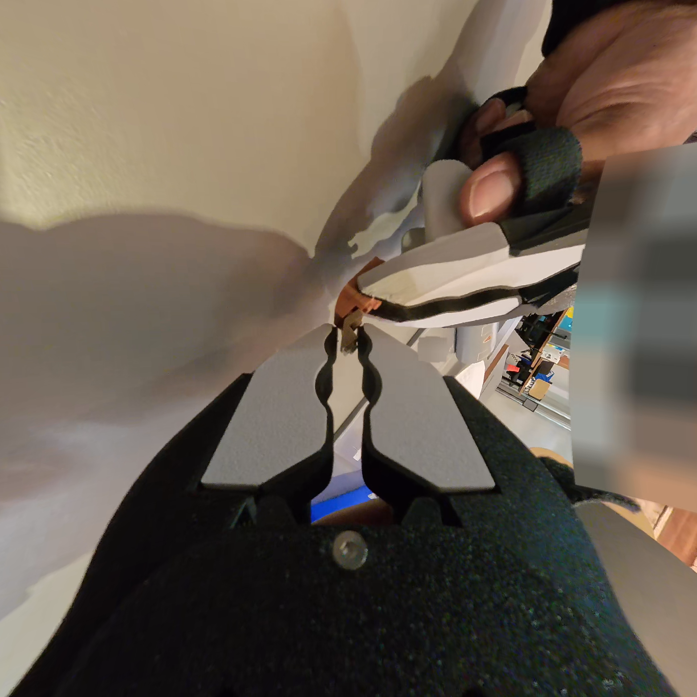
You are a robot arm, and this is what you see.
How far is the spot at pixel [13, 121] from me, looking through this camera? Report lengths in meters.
0.062
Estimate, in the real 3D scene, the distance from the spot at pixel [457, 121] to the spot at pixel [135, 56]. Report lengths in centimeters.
16.6
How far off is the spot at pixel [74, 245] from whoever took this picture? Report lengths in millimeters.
77
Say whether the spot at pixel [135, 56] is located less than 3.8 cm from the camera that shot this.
no
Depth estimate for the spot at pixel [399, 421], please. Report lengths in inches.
3.1
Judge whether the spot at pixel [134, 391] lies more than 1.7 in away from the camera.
yes
